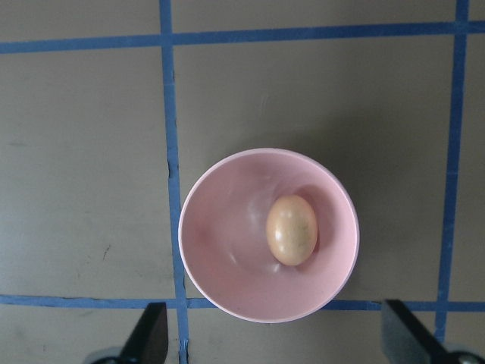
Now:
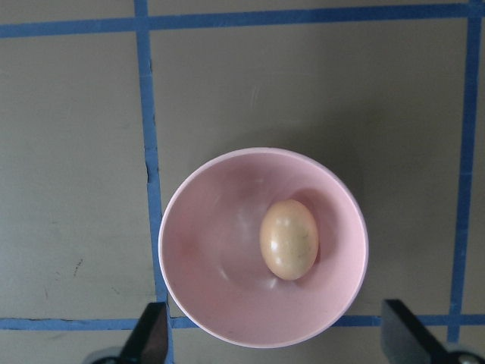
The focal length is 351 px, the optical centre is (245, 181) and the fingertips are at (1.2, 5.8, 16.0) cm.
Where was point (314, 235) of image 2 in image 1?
[313, 226]
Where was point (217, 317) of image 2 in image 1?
[228, 295]
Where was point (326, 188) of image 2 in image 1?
[325, 185]
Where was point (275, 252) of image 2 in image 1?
[279, 241]
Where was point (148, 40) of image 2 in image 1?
[171, 54]
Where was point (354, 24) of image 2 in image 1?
[352, 40]
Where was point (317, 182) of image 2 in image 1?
[317, 179]
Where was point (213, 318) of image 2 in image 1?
[224, 296]
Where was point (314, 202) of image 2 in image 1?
[314, 197]
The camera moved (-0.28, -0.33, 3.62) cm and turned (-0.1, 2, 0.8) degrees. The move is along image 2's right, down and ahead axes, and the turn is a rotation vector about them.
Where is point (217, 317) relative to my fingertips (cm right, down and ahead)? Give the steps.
Same point in image 1: (228, 295)
Lens distortion: small
With the camera's turn undone = (228, 295) rotated by (0.1, -2, -0.8) degrees = (217, 295)
Shift in y = 295 - 317 = -22 px
Pixels from centre = 295 - 181 = 114 px
Depth = (focal length * move down - pixels from centre * move ahead) / shift = (351 * (-0.33) - 114 * 3.62) / (-22) = (-115.83 - 412.68) / (-22) = -528.51 / (-22) = 24.0 cm
Right of the camera = (x - centre x) * depth / focal length = (217 - 245) * 24.0 / 351 = -1.9 cm
Down from the camera = (y - centre y) * depth / focal length = (317 - 181) * 24.0 / 351 = 9.3 cm
From the fingertips = (right, down, depth) - fingertips = (-1.9, 9.3, 24.0) - (1.2, 5.8, 16.0) = (-3.1, 3.5, 8.0) cm
Is that point where the fingertips would close? no
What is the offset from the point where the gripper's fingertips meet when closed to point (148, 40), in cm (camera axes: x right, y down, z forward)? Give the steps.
Same point in image 1: (171, 54)
Lens distortion: small
With the camera's turn undone = (171, 54) rotated by (0.1, -2, -0.8) degrees = (156, 53)
Shift in y = 53 - 40 = 13 px
Pixels from centre = 53 - 181 = -128 px
Depth = (focal length * move down - pixels from centre * move ahead) / shift = (351 * (-0.33) - (-128) * 3.62) / 13 = (-115.83 - (-463.36)) / 13 = 347.53 / 13 = 26.7 cm
Right of the camera = (x - centre x) * depth / focal length = (148 - 245) * 26.7 / 351 = -7.4 cm
Down from the camera = (y - centre y) * depth / focal length = (40 - 181) * 26.7 / 351 = -10.7 cm
From the fingertips = (right, down, depth) - fingertips = (-7.4, -10.7, 26.7) - (1.2, 5.8, 16.0) = (-8.6, -16.5, 10.7) cm
Is that point where the fingertips would close? no
